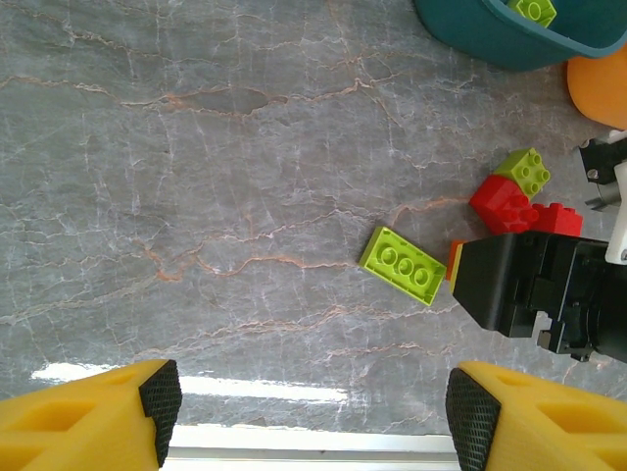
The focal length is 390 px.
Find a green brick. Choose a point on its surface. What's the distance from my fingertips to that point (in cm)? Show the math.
Where the fingertips would meet: at (313, 379), depth ≈ 9.4 cm
Green brick: at (390, 257), depth ≈ 27.1 cm
Ahead = object depth − fingertip depth = 27.1 − 9.4 = 17.7 cm
Right of the fingertips ≈ 5.6 cm
Down from the fingertips ≈ -2.0 cm
Straight-line distance = √(ahead² + right² + down²) = √(17.7² + 5.6² + (-2.0)²) = 18.7 cm
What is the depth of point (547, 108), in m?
0.338
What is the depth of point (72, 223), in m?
0.205
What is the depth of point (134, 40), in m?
0.213
